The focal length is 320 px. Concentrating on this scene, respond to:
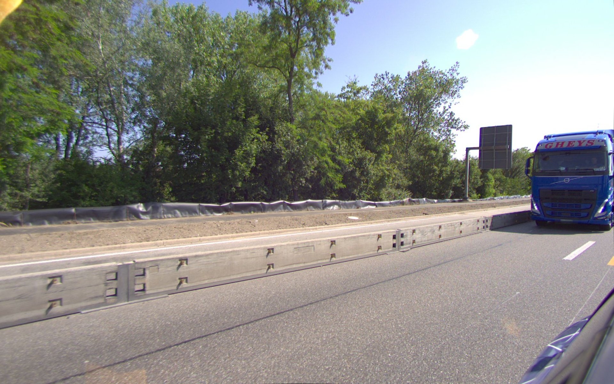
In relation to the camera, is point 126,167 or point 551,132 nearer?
point 551,132

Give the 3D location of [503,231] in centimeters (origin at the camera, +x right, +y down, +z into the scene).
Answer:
(722, 150, 1141)

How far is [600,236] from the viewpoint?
33.6ft

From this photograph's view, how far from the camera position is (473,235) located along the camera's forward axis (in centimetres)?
1066

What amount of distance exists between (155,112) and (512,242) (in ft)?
54.6

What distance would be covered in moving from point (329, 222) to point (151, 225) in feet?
21.8

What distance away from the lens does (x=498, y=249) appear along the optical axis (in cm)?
803

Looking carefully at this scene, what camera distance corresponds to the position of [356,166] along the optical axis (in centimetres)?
2202

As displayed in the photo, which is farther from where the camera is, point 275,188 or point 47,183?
point 275,188

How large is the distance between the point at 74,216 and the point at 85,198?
1852 millimetres

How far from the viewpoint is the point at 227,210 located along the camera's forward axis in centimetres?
1540

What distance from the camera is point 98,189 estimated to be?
1369 centimetres

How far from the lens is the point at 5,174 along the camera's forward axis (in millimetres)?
10689

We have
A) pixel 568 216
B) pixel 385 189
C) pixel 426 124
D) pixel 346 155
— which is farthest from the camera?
pixel 426 124

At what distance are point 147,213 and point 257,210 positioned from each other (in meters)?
5.28

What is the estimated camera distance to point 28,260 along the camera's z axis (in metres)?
6.58

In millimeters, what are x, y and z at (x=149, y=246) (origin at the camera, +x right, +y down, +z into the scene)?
(-3951, 1427, 8153)

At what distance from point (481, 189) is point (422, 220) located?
33120 mm

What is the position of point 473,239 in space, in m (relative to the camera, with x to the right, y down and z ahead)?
(5.18, 1.49, 9.64)

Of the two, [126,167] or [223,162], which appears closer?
[223,162]

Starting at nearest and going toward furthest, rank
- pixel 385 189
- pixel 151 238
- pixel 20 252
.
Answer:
pixel 20 252 < pixel 151 238 < pixel 385 189

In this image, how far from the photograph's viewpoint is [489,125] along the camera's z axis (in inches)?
1309

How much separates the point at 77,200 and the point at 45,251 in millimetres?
6768
